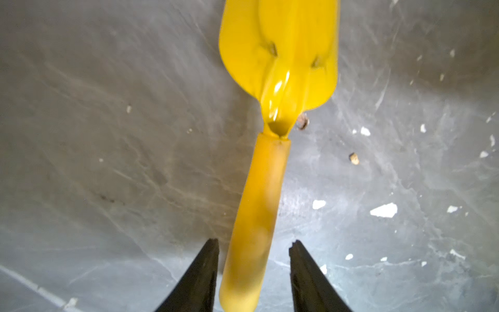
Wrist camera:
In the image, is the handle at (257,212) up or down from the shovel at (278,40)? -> down
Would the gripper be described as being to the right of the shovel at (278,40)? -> No
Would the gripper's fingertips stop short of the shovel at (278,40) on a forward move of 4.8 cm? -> No
